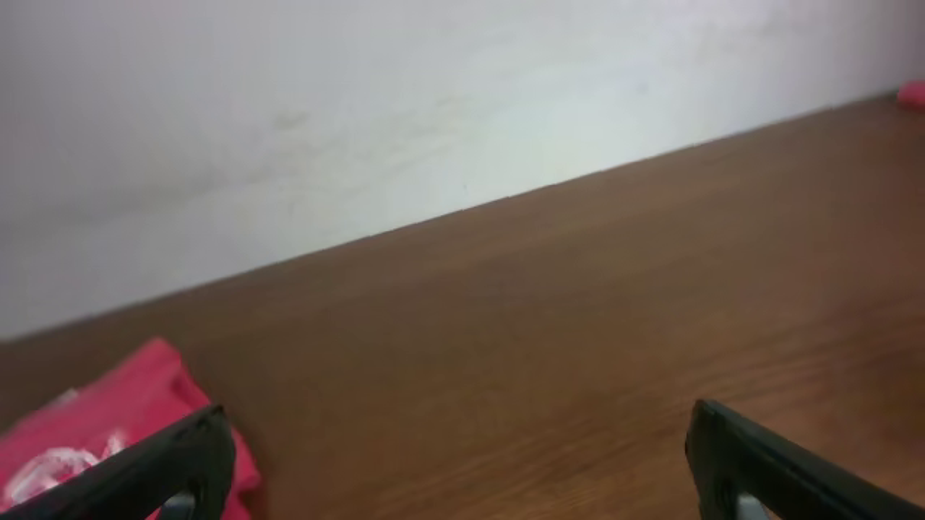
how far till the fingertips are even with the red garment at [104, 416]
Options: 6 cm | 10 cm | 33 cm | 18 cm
18 cm
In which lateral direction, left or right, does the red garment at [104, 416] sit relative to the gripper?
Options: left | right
left
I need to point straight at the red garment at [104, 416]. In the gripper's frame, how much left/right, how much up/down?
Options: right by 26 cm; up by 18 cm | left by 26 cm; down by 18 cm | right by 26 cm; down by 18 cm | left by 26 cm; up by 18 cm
left by 26 cm; down by 18 cm
